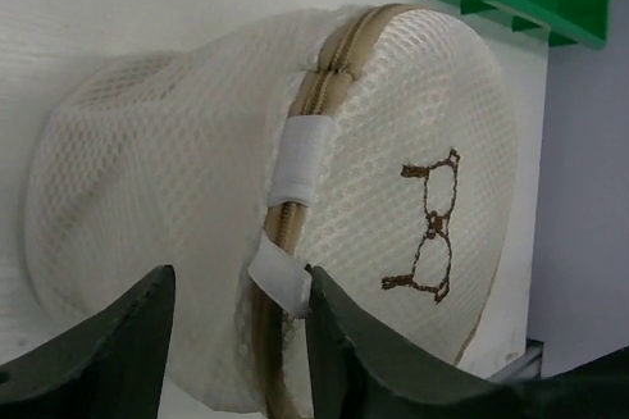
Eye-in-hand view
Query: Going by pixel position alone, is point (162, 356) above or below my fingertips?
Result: Below.
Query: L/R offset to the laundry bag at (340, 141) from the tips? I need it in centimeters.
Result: Right 2.6 cm.
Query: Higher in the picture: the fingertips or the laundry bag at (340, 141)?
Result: The laundry bag at (340, 141).
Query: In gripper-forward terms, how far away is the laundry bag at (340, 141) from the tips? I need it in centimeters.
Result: 1.7 cm.
